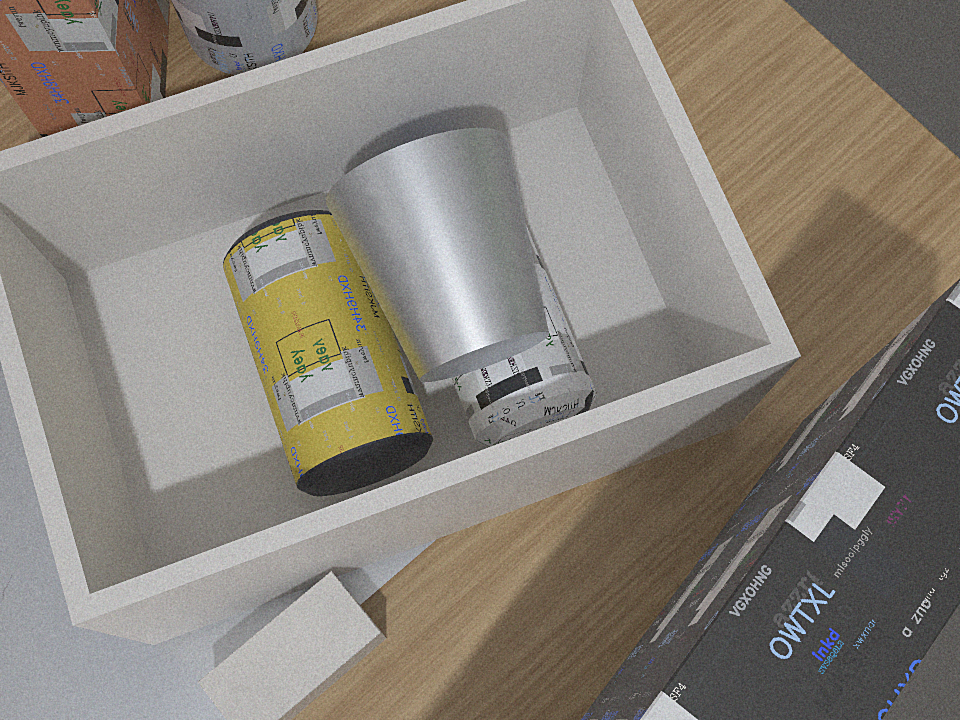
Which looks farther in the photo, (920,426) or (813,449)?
(813,449)

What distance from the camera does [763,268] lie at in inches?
24.34

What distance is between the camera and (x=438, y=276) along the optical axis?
1.572ft

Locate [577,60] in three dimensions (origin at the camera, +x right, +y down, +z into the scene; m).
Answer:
(0.048, -0.149, 0.593)

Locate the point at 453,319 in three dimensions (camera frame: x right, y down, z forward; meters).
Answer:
(-0.011, -0.016, 0.479)

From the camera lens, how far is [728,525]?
0.559 metres

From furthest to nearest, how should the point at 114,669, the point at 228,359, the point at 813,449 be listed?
the point at 228,359 > the point at 114,669 > the point at 813,449

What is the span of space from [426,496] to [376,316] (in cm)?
11.7

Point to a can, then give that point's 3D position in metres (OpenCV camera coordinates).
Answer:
[325,355], at (-0.069, -0.002, 0.531)

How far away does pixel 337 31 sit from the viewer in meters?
0.657

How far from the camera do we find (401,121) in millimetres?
586

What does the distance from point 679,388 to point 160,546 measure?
0.863 ft

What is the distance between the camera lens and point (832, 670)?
0.361 meters

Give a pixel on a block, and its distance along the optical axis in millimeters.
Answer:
(294, 656), 522 millimeters

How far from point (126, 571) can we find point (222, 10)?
0.890 ft

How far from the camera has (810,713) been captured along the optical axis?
357 mm

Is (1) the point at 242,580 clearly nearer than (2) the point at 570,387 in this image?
Yes

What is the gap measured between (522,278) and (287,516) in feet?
0.580

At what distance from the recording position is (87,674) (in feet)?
1.827
